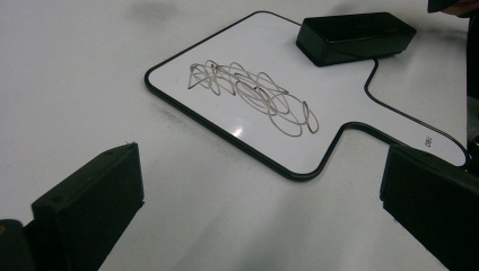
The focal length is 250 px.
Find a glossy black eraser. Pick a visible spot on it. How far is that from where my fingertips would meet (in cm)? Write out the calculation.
Where the fingertips would meet: pixel (260, 151), depth ≈ 11.4 cm
Glossy black eraser: pixel (341, 38), depth ≈ 23.3 cm
Ahead = object depth - fingertip depth = 23.3 - 11.4 = 11.9 cm
Right of the fingertips ≈ 8.8 cm
Down from the fingertips ≈ -10.0 cm
Total distance = √(ahead² + right² + down²) = √(11.9² + 8.8² + (-10.0)²) = 17.9 cm
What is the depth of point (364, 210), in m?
0.156
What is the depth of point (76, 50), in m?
0.226
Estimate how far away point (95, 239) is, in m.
0.065
